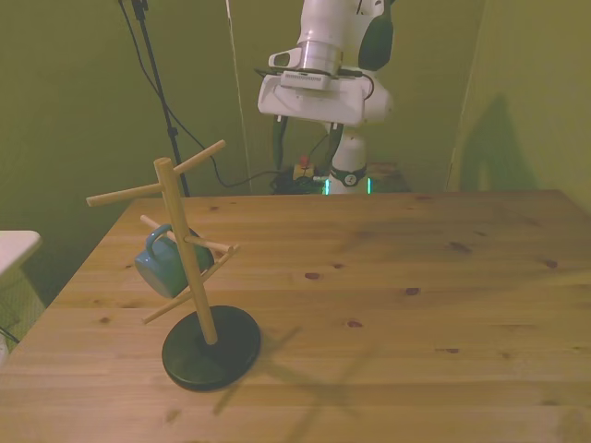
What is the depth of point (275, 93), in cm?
66.7
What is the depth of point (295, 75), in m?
0.65
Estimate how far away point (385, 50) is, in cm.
68.6
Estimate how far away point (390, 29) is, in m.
0.68
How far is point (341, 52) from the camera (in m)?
0.63
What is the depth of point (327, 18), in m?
0.60
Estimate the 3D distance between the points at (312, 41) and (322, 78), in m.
0.06
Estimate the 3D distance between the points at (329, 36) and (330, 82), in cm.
7.3
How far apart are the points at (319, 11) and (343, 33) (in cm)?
5.4
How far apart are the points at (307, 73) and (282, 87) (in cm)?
5.7
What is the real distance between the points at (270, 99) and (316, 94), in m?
0.09
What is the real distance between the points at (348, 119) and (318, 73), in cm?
9.6
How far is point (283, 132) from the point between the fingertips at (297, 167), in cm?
7.2
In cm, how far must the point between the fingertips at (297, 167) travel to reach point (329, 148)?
7.2
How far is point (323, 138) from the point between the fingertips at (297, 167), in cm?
7.3
